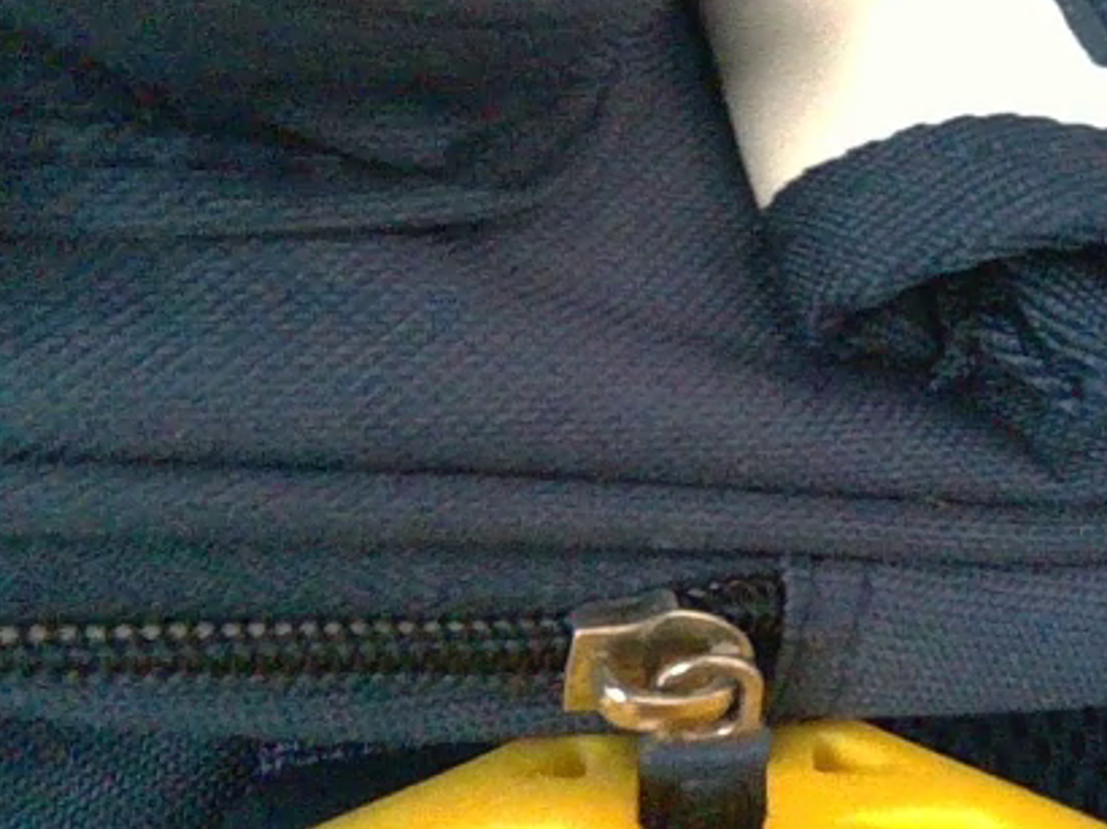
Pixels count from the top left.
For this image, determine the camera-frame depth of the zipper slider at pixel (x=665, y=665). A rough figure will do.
about 3 in

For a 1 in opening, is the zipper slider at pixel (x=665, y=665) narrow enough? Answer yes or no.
yes

